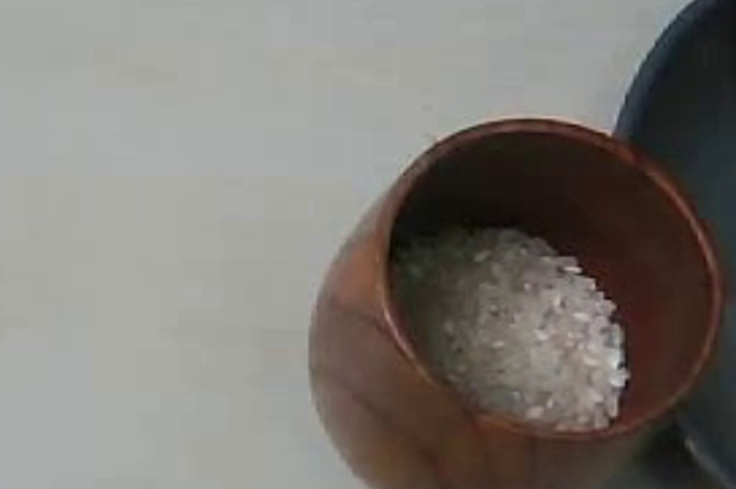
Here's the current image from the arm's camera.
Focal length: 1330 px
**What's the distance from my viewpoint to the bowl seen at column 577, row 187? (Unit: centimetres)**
About 27.8 cm.

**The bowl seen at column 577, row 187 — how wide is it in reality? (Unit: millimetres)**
87 mm, roughly.

